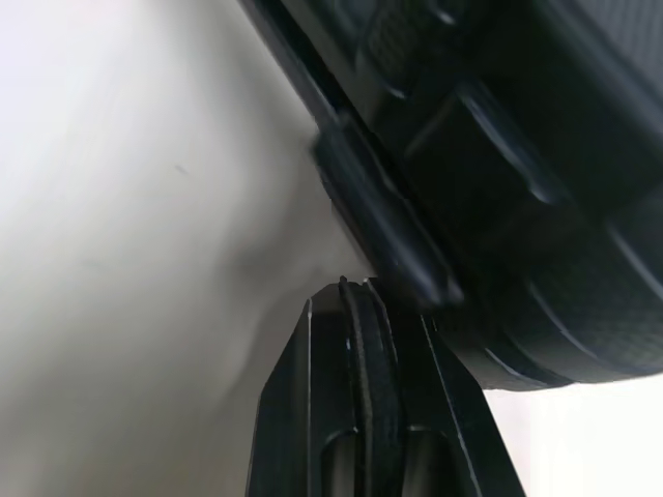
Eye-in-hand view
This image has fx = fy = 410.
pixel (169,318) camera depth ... 93 mm
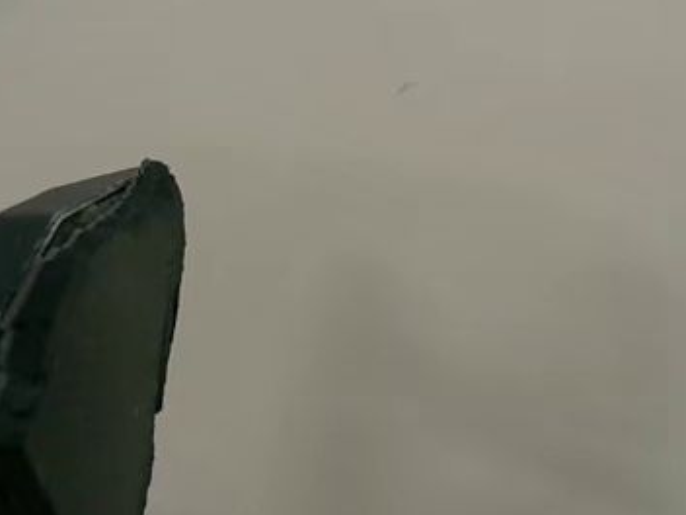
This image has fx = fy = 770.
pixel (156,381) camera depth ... 88 mm
